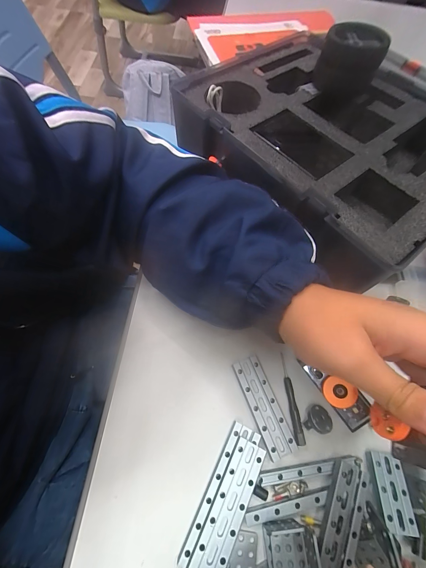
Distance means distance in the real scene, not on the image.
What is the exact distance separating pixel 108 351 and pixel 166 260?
235mm

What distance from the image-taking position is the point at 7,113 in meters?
0.155

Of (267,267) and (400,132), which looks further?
(400,132)

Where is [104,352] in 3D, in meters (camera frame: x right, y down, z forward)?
(-0.161, 0.102, 0.372)

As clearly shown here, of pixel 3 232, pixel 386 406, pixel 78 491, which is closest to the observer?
pixel 386 406

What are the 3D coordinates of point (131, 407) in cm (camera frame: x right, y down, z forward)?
(-7.0, 10.7, 21.7)

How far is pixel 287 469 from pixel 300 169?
10.11 inches

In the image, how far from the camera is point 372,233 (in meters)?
0.207

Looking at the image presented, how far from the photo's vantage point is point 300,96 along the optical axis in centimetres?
29.4

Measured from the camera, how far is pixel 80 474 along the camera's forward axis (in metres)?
0.313

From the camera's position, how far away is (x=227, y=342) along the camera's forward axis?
0.786 ft

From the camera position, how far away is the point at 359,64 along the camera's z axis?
277mm

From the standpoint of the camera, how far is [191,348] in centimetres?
23.8

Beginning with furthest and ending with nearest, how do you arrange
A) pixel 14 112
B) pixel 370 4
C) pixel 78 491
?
pixel 370 4 > pixel 78 491 > pixel 14 112

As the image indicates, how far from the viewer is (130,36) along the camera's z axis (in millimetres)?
1488

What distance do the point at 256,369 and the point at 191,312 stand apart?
7.8 centimetres

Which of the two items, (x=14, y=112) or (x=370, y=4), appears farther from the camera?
(x=370, y=4)

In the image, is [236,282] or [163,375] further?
[163,375]

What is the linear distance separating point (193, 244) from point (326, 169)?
0.152 meters

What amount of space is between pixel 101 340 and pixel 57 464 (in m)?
0.152

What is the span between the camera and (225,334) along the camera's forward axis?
24.2cm

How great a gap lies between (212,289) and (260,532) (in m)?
0.183

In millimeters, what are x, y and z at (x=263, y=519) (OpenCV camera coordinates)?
(37, 171, 183)
